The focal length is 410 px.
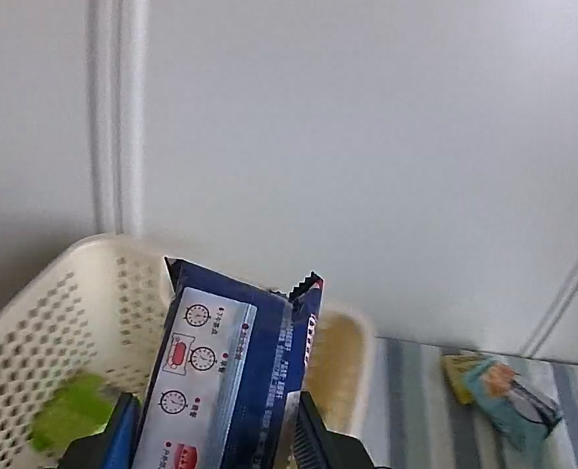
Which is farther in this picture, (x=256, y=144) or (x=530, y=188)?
(x=530, y=188)

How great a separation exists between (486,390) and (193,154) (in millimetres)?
322

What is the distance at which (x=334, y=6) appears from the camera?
23.3 centimetres

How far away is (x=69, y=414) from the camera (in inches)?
8.74

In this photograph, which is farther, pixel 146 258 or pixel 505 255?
pixel 505 255

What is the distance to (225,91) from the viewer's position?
0.850 ft

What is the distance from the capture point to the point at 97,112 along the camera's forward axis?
0.255m

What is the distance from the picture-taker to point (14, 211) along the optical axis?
0.284 meters

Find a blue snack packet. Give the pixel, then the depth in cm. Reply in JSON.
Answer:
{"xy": [217, 430], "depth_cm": 10.1}

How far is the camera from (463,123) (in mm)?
278

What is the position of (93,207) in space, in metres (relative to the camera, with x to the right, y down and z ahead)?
(-0.151, -0.025, 0.292)

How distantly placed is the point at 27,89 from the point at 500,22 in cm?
34.1

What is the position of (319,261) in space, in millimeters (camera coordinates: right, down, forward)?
(25, 22, 334)

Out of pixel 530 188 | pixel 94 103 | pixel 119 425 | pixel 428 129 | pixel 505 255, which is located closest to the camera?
pixel 119 425

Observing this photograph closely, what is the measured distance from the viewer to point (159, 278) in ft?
0.882

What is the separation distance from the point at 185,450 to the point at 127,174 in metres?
0.233

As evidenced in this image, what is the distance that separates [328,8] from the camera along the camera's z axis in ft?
0.769

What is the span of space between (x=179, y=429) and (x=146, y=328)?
203 mm
